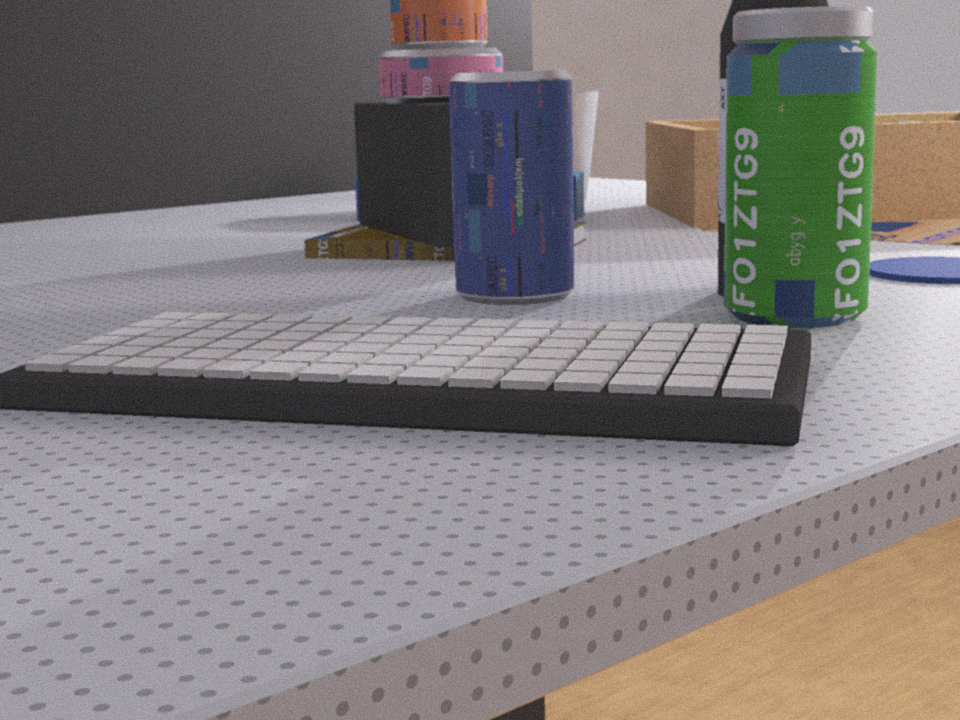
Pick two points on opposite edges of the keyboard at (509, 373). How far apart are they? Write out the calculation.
Physical size: about 29.2 cm
Opposite edges: (54, 352), (806, 387)
Size in pixels = sqrt((806 - 54)^2 + (387 - 352)^2) = 753 px
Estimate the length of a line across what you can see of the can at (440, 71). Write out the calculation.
Physical size: about 3.4 cm
Opposite edges: (440, 49), (441, 102)
Size in pixels = sqrt((441 - 440)^2 + (102 - 49)^2) = 53 px
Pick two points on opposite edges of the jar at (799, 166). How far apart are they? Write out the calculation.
Physical size: about 6.6 cm
Opposite edges: (726, 165), (872, 167)
Size in pixels = sqrt((872 - 726)^2 + (167 - 165)^2) = 146 px
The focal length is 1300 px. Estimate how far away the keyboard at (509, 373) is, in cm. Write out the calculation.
Distance = focal length * physical size / size in pixels = 1300 * 29.2 / 753 = 50.4 cm
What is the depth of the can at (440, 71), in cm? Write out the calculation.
Distance = focal length * physical size / size in pixels = 1300 * 3.4 / 53 = 83.4 cm
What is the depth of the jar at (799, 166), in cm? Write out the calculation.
Distance = focal length * physical size / size in pixels = 1300 * 6.6 / 146 = 58.8 cm
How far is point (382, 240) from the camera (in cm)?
88.6
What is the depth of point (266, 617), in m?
0.300
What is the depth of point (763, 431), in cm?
42.3
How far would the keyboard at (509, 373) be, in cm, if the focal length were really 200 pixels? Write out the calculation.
Distance = focal length * physical size / size in pixels = 200 * 29.2 / 753 = 7.8 cm
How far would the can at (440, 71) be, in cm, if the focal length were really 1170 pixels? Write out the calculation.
Distance = focal length * physical size / size in pixels = 1170 * 3.4 / 53 = 75.1 cm
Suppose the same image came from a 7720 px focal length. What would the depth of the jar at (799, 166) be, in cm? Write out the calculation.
Distance = focal length * physical size / size in pixels = 7720 * 6.6 / 146 = 349.0 cm
